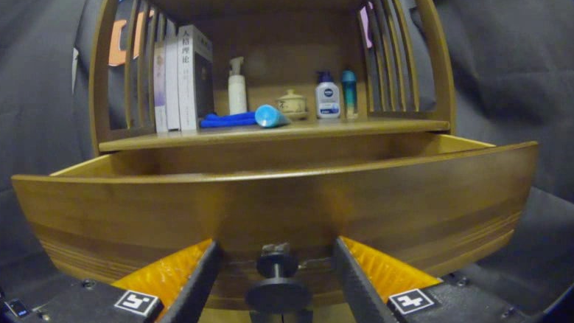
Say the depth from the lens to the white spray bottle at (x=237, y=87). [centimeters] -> 55.4 centimeters
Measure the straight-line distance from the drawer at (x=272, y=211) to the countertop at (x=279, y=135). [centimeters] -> 15.2 centimeters
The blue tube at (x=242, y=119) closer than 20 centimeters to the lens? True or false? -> false
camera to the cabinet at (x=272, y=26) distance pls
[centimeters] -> 55.2 centimeters
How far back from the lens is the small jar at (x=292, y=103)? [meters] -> 0.534 meters
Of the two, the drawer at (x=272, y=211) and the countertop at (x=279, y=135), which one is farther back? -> the countertop
